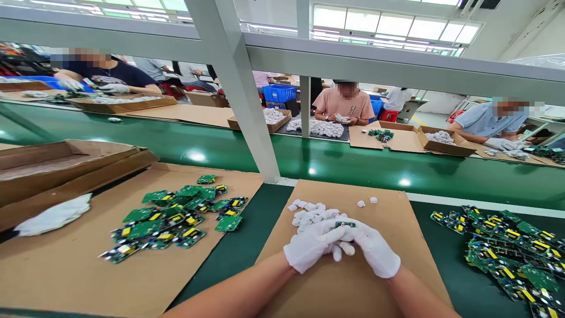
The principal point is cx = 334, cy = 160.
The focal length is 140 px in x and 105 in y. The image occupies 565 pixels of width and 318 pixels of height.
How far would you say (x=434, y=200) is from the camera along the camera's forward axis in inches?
18.29

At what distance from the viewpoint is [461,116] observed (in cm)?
108.1

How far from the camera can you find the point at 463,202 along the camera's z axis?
48.7 centimetres

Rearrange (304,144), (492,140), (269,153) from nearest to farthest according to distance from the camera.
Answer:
(269,153) < (304,144) < (492,140)

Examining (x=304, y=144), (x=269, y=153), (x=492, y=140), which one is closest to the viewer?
(x=269, y=153)

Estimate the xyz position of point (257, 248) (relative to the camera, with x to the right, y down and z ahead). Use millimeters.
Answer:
(-168, 253, 298)

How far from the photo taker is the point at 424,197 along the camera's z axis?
1.556 ft

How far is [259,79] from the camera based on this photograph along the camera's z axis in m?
2.737

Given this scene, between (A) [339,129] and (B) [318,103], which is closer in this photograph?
(A) [339,129]

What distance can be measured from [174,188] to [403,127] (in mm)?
1780

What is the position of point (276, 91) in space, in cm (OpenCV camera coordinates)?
(-122.0, -192.0, 285.9)

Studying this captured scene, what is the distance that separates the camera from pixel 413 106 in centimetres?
362.8

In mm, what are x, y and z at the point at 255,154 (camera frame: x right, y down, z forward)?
(-202, -22, 350)

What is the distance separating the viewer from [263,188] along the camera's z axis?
45.0cm

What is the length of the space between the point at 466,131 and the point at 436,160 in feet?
2.165

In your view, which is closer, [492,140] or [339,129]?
[339,129]

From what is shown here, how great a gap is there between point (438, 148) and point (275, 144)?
100.7 centimetres

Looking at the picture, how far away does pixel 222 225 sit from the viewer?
0.324m

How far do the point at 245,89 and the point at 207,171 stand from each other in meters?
0.446

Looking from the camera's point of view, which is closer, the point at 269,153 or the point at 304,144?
the point at 269,153

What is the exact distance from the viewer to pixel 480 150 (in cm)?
90.1

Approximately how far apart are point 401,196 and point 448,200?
0.570 ft

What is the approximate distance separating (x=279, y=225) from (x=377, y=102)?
125.56 inches
